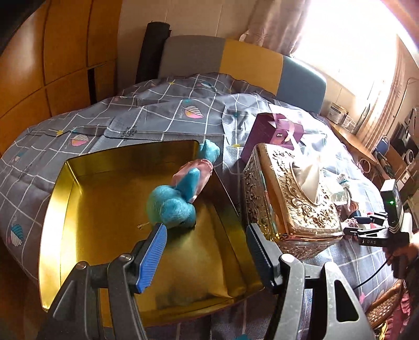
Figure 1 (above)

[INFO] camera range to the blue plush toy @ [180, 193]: 20.6cm
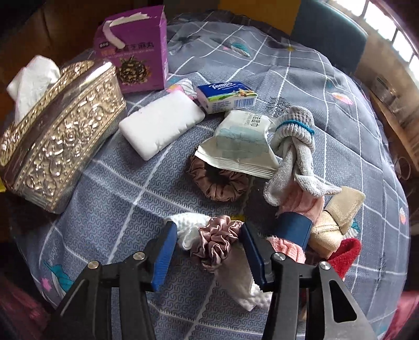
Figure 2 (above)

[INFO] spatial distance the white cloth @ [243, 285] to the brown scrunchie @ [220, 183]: 10.0cm
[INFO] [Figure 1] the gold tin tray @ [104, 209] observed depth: 23.1cm
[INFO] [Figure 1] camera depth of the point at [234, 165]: 35.7cm
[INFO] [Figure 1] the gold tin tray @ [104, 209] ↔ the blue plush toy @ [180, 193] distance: 14.4cm
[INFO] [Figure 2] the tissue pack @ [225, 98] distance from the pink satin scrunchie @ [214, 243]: 17.3cm
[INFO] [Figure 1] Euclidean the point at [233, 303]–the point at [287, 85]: 110.4cm
